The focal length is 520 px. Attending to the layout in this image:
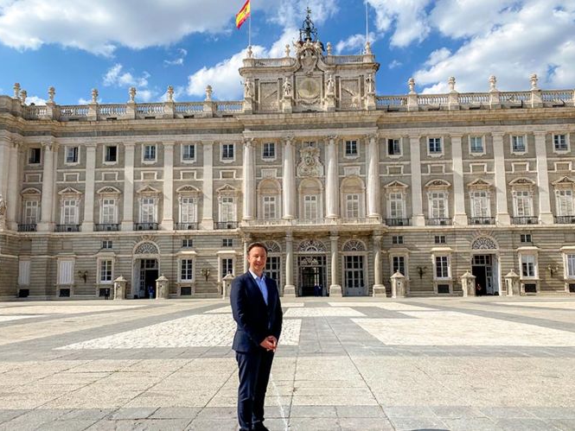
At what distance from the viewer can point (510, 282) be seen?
125 feet

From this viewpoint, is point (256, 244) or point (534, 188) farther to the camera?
point (534, 188)

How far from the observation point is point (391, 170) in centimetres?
4193

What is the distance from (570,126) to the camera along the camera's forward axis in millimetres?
41143

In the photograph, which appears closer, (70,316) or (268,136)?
(70,316)

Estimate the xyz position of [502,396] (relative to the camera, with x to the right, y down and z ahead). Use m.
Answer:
(2.44, 2.05, 5.95)

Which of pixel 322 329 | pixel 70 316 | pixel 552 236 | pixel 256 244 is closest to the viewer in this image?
pixel 256 244

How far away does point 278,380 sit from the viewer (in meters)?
6.94

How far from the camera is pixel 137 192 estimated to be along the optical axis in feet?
139

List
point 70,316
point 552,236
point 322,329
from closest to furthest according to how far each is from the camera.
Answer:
1. point 322,329
2. point 70,316
3. point 552,236

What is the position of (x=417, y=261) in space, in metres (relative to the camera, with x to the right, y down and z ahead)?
(10.02, 3.54, 40.49)

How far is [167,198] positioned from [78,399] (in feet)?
123

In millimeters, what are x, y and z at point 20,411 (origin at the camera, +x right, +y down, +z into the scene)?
(-2770, 2034, 5359)

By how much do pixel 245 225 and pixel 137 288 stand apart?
10572 mm

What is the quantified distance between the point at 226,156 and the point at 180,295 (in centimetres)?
1182

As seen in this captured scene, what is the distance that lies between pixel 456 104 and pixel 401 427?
1604 inches

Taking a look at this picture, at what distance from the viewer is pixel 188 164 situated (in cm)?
4280

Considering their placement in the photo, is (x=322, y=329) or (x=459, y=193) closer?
(x=322, y=329)

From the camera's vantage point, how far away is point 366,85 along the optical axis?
1673 inches

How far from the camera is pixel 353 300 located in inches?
1341

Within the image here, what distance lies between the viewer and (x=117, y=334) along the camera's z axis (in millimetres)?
12594

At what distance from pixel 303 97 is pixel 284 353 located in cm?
3552

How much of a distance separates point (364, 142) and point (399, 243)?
8483 mm
